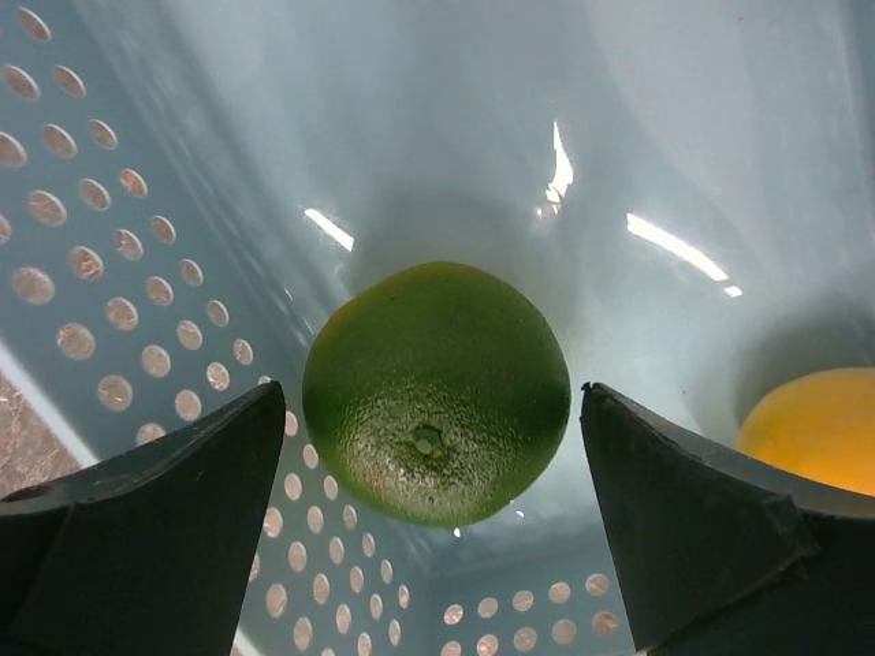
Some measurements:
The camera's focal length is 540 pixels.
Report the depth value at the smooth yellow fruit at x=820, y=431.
136 mm
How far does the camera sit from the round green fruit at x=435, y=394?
130 mm
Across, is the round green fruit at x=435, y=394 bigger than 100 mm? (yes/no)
no
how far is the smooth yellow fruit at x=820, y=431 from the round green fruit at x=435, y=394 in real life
100 mm
